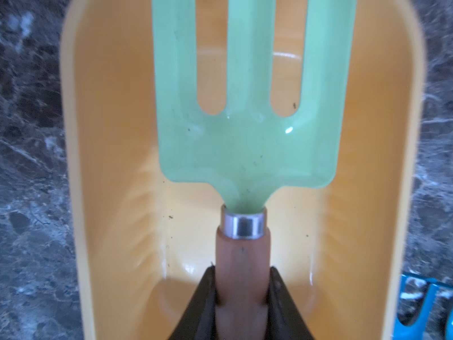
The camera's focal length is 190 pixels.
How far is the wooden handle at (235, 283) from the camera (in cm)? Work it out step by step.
True span ≈ 2.0 cm
Endpoints: (215, 283), (268, 284)
Span in pixels = √((268 - 215)² + (284 - 283)²) = 53 px
Distance = focal length × true span / span in pixels = 190 × 2.0 / 53 = 7.2 cm
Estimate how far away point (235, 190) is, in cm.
7.1
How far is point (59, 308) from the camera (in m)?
0.165
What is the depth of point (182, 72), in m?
0.070
